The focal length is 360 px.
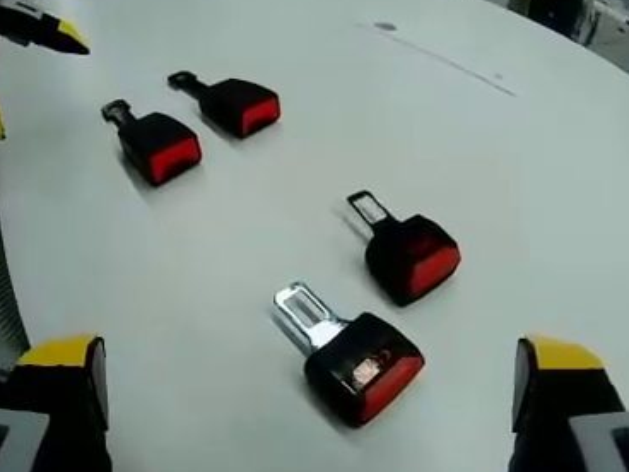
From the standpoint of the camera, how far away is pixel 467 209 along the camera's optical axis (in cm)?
29.2

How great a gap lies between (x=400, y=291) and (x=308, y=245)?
0.236 feet

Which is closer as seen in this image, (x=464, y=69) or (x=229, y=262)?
(x=229, y=262)

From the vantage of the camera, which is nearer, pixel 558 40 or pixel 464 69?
pixel 464 69

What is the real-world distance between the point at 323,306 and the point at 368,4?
2.351 feet

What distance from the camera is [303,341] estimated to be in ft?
0.68

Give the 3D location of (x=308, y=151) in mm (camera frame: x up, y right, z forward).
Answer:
(76, -5, 320)

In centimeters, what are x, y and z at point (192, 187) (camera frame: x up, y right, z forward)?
(3.8, -9.8, 27.8)

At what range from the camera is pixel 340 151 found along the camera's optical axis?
1.070 ft

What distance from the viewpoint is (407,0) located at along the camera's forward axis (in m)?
0.74

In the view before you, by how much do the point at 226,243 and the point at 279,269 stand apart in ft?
0.14

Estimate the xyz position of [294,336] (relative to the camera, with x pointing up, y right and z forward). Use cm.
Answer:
(-5.9, -1.1, 20.8)

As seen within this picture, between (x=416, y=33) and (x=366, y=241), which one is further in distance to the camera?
(x=416, y=33)

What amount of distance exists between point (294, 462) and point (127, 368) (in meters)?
0.11

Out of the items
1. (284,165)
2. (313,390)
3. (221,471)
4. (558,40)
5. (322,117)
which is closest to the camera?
(221,471)

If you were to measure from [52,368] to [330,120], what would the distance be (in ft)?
1.10

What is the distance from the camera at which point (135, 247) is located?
0.23 metres

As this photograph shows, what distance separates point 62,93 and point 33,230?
0.25 meters

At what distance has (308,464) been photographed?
0.526 ft

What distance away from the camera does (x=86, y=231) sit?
0.776ft

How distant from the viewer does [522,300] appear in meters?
0.23

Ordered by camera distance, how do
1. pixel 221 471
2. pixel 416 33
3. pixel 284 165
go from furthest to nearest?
pixel 416 33
pixel 284 165
pixel 221 471

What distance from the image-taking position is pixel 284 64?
43.5 cm
